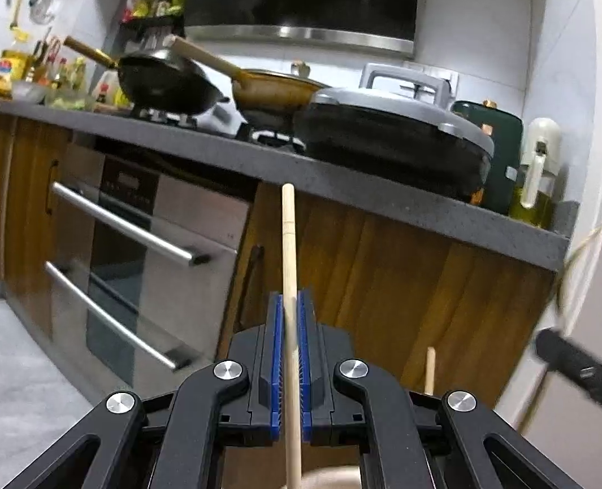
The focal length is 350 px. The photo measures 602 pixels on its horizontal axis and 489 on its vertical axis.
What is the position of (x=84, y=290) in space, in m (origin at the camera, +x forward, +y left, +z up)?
(0.723, 0.522, -0.121)

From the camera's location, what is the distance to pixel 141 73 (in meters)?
0.834

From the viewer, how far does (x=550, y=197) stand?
15.00 inches

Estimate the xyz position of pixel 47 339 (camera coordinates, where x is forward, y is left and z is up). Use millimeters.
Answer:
(865, 801, -323)

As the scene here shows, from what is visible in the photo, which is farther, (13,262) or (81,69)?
(81,69)

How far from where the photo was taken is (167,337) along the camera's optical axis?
617 millimetres

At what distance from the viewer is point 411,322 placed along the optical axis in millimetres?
440

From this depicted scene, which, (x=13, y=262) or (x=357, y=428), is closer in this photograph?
(x=357, y=428)

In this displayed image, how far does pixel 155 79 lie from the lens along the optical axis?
86.3 centimetres

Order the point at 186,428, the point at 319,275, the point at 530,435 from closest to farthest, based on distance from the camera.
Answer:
the point at 186,428 → the point at 530,435 → the point at 319,275

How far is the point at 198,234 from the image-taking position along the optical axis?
56.0 centimetres

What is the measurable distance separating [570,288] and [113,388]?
91.6 cm

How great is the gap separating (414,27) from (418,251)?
29.05 inches

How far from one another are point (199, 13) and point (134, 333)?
113.9 cm

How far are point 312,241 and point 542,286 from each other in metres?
0.321

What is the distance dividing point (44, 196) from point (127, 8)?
0.979 m

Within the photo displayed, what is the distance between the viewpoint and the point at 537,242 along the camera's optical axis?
1.127 ft

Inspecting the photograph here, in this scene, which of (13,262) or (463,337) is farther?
(13,262)

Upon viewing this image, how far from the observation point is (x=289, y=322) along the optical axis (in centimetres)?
11.6

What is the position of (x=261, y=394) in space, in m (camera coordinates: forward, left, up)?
(0.080, 0.010, -0.037)

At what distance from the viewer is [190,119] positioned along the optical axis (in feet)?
3.446

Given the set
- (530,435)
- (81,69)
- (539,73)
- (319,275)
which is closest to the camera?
(530,435)

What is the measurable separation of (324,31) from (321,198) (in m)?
0.753
